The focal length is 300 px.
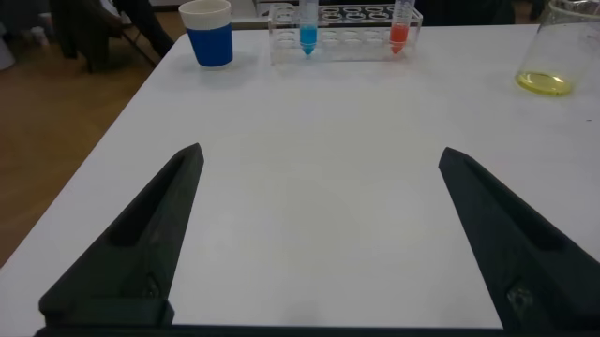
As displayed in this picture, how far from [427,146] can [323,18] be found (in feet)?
1.025

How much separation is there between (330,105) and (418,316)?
0.915 feet

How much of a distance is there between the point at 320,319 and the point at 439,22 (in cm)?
104.6

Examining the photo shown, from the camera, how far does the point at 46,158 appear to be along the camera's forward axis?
1.452m

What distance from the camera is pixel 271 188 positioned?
0.995 ft

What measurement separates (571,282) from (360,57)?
487 millimetres

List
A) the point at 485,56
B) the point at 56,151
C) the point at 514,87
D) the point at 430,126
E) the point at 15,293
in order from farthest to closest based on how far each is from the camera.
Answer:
the point at 56,151
the point at 485,56
the point at 514,87
the point at 430,126
the point at 15,293

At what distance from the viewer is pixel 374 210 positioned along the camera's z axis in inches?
11.05

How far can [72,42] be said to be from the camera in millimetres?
1987

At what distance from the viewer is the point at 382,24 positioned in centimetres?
54.0

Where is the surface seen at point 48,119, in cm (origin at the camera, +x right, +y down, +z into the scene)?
(-140.4, -27.3, 170.5)

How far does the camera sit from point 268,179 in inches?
12.33

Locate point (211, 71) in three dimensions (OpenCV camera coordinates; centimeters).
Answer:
(-13.5, -15.6, 49.1)

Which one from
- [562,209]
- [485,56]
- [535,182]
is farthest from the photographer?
[485,56]

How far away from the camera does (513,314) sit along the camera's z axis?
0.084 metres

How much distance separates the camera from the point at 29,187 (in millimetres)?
1315

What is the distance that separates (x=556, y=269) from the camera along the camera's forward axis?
0.073 m

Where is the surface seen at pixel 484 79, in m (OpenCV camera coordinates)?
(0.289, -0.135, 0.458)

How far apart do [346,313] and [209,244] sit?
0.124 metres

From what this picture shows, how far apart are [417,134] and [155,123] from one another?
0.329 metres

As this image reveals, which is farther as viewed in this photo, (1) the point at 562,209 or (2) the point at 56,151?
(2) the point at 56,151

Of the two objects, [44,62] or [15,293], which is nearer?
[15,293]

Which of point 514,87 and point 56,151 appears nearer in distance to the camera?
point 514,87
